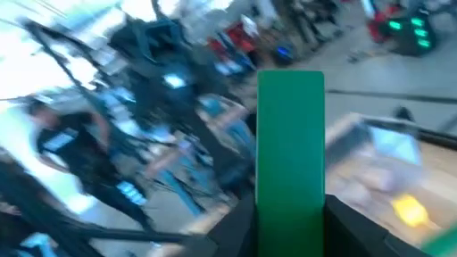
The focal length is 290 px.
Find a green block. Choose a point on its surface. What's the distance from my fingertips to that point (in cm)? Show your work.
Where the fingertips would meet: pixel (291, 206), depth ≈ 10.9 cm
Green block: pixel (291, 124), depth ≈ 9.7 cm
Ahead = object depth - fingertip depth = 9.7 - 10.9 = -1.2 cm
Right of the fingertips ≈ -0.1 cm
Down from the fingertips ≈ -3.0 cm
Total distance = sqrt(ahead^2 + right^2 + down^2) = sqrt((-1.2)^2 + (-0.1)^2 + (-3.0)^2) = 3.2 cm
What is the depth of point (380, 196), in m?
0.519
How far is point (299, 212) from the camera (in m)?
0.095
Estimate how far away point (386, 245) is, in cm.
6.6
